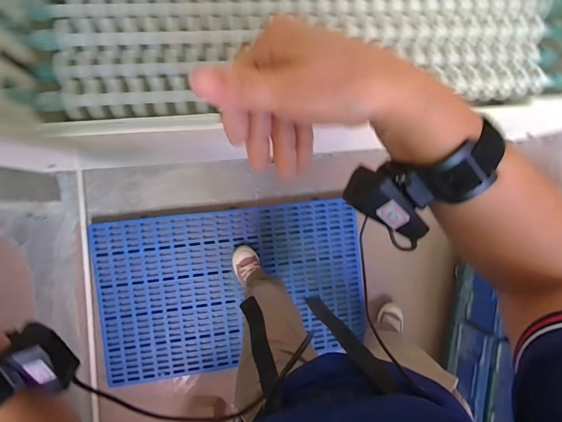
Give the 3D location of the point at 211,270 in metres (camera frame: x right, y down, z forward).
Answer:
(-0.258, 0.219, 1.248)

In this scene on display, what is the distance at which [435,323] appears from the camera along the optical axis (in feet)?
4.396

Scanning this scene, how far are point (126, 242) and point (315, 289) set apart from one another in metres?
0.721

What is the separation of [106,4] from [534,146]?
1.779 meters

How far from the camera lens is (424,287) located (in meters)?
1.360

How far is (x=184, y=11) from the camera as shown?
1.303 feet

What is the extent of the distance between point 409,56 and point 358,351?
0.401 m

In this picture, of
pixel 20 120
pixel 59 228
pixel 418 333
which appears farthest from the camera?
pixel 418 333

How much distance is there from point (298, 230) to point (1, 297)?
3.553ft

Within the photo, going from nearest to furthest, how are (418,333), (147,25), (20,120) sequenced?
1. (20,120)
2. (147,25)
3. (418,333)

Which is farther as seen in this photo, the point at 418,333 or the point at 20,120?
the point at 418,333

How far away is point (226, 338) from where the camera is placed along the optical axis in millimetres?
1265

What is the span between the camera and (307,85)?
178mm

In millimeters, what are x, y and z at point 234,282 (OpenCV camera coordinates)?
(-175, 267, 1263)

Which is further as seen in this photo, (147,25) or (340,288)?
(340,288)

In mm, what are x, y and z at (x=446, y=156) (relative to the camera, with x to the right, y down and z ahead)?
(101, -33, 208)

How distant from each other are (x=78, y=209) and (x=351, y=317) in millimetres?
1087

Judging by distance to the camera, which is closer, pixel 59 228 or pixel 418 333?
pixel 59 228

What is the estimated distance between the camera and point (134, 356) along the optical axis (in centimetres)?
121.5

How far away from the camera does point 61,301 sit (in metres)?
1.208

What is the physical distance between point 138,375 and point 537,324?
1303 millimetres

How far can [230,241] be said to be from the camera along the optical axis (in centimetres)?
125.3

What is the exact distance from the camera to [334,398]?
367 mm
